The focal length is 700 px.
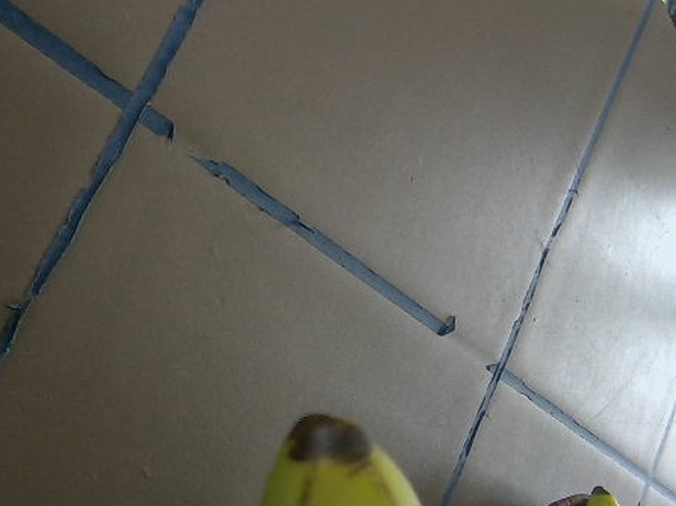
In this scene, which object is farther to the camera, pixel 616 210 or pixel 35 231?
pixel 616 210

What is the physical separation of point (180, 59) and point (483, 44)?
25.6 cm

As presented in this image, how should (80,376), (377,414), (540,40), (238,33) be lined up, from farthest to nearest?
(540,40) > (377,414) > (238,33) > (80,376)

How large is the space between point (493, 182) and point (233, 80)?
256 mm

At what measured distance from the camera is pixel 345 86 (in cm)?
43.2

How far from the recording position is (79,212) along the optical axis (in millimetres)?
326

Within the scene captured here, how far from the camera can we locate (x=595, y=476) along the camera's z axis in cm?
76.7

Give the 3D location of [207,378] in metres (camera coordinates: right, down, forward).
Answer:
(-0.074, 0.071, 0.394)

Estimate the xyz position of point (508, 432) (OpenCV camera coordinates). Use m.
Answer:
(0.149, 0.158, 0.630)

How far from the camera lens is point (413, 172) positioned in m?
0.488

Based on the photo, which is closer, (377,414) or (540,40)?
(377,414)

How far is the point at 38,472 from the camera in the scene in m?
0.332

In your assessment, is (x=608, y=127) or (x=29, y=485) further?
(x=608, y=127)

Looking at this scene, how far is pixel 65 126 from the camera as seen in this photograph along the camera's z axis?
31.5 cm

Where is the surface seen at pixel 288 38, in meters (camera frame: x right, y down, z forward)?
(-0.028, -0.121, 0.396)

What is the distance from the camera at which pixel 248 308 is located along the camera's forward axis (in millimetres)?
407

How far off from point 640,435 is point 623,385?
0.312 feet

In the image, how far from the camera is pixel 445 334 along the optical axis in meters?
0.544

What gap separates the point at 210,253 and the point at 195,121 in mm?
72

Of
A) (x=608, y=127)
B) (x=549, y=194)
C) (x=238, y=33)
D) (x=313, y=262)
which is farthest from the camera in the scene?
(x=608, y=127)

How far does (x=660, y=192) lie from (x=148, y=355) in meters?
0.606

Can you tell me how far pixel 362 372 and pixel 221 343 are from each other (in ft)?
0.407

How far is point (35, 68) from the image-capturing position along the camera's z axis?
302 mm
